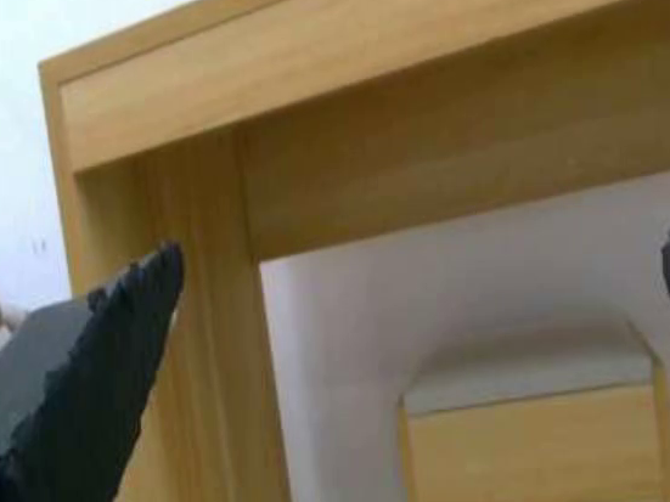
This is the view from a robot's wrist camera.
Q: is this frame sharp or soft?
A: soft, a bit blurry
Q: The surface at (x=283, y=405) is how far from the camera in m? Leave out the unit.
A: 1.146
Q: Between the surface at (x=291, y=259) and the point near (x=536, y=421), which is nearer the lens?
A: point near (x=536, y=421)
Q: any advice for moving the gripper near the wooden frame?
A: go slow, don't bump or scratch the edges
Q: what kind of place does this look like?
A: indoors, by wooden furniture and a pale wall
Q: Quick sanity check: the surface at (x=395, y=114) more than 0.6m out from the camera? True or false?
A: True
